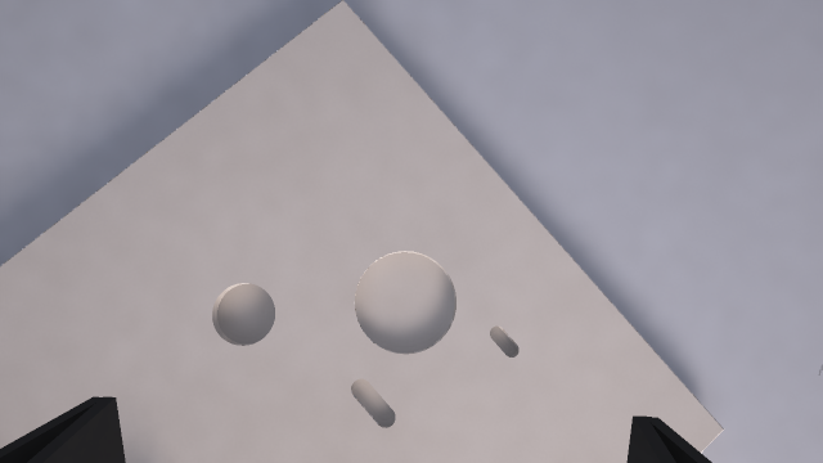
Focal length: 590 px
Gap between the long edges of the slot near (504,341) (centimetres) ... 0.5
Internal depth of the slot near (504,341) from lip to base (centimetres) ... 0.3
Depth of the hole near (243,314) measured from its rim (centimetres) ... 0.6
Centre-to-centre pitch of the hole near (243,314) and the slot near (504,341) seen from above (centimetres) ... 7.7
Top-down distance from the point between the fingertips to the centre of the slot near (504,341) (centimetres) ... 4.2
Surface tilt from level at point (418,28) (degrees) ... 0
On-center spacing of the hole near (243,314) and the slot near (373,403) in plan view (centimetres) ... 4.5
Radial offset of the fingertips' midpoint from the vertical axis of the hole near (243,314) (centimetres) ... 4.0
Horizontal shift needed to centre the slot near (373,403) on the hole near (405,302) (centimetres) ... 3.0
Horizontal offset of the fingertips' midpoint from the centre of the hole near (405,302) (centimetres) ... 2.5
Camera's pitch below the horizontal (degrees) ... 82
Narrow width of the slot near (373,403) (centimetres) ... 0.6
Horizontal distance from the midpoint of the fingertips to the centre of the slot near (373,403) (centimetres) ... 0.7
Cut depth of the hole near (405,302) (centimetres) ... 0.4
